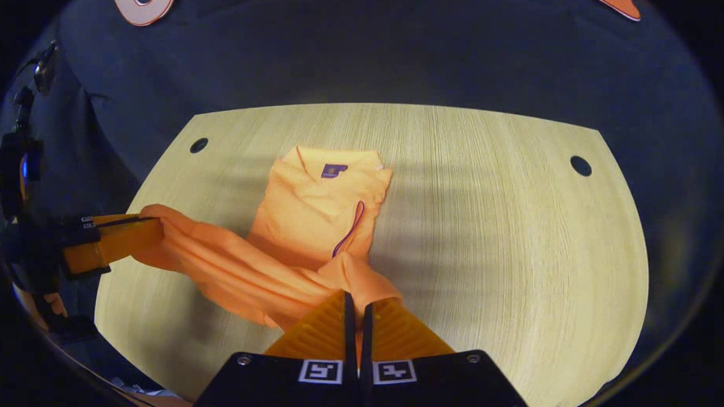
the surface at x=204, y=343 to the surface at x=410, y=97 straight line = 60.4 centimetres
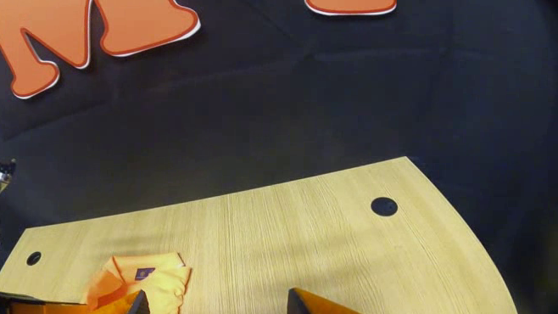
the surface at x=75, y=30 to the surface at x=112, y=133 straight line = 22.4 centimetres
